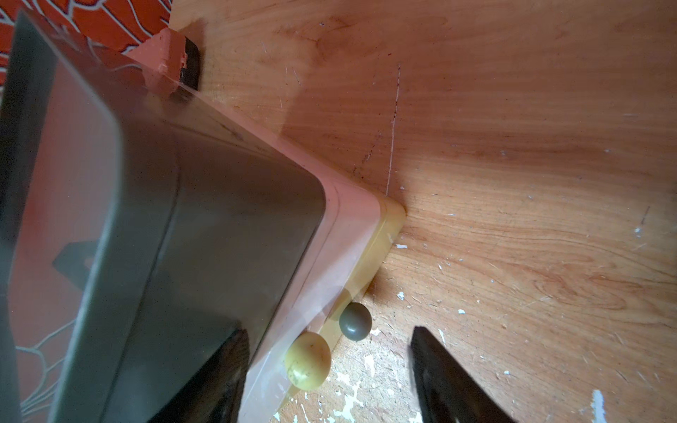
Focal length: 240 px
fingertip plane to the round knob @ <355, 316>	7.7 cm.
the round knob @ <355, 316> L/R	Right.
